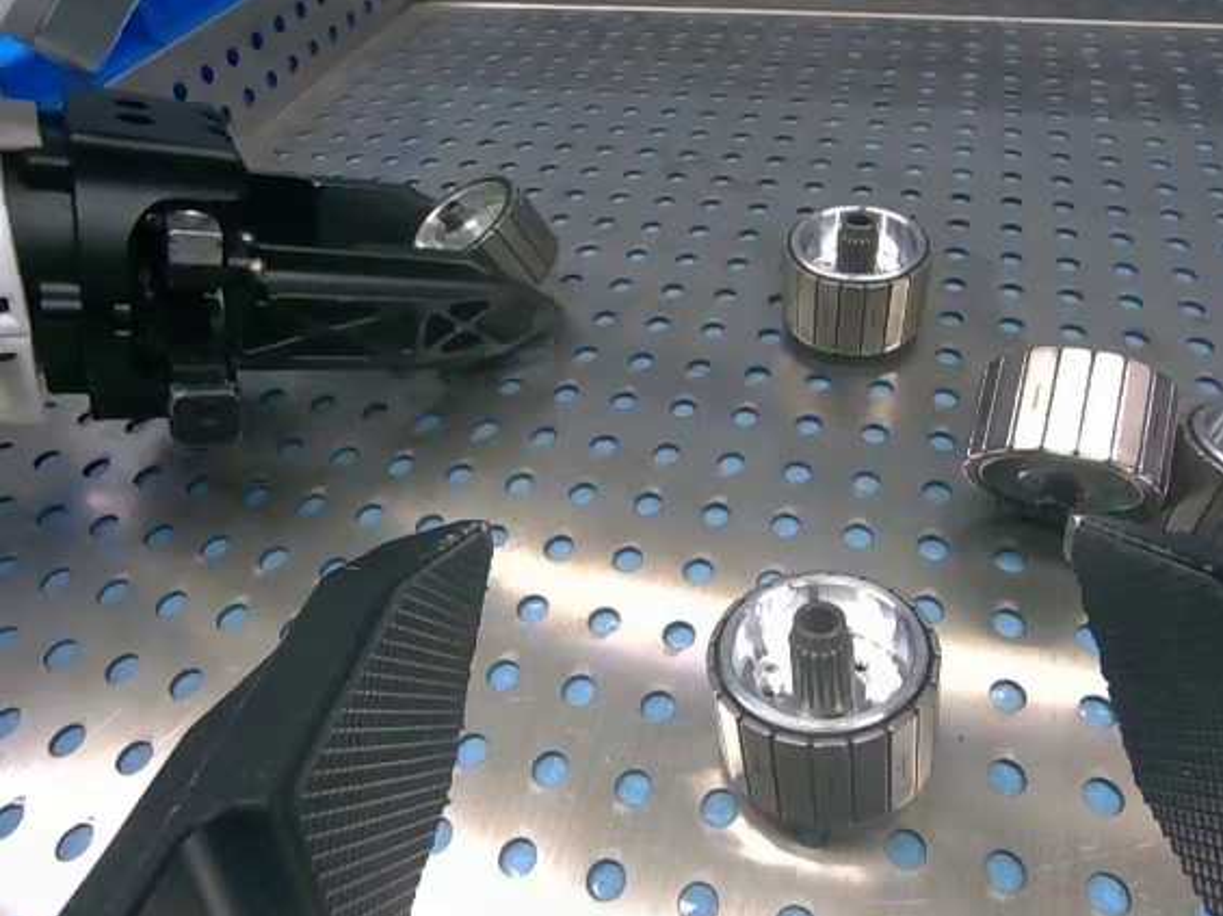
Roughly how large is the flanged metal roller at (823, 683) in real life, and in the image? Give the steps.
True size ≈ 4.2 cm
Opposite edges: (823, 572), (823, 826)
Size in pixels = 826 - 572 = 254 px
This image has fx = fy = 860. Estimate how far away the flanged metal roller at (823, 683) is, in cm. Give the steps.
Distance = focal length × true size / size in pixels = 860 × 4.2 / 254 = 14.2 cm
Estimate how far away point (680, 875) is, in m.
0.15
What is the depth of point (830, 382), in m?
0.23
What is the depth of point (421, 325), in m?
0.21
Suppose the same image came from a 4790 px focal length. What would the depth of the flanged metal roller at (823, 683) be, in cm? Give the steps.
Distance = focal length × true size / size in pixels = 4790 × 4.2 / 254 = 79.2 cm
